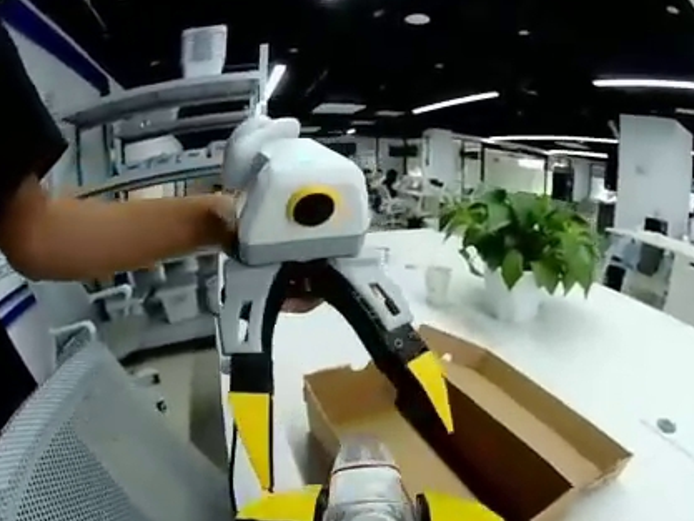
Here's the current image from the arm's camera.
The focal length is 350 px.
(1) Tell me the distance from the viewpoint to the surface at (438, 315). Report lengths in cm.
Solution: Roughly 78.6 cm.
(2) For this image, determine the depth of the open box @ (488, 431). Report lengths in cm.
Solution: About 30.9 cm.
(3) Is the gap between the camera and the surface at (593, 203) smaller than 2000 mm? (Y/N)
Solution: N
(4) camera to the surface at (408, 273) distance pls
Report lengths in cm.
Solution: 112.0 cm or so.
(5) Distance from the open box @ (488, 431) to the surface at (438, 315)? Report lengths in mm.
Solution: That's roughly 484 mm.
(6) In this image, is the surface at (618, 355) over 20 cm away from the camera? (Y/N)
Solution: Y
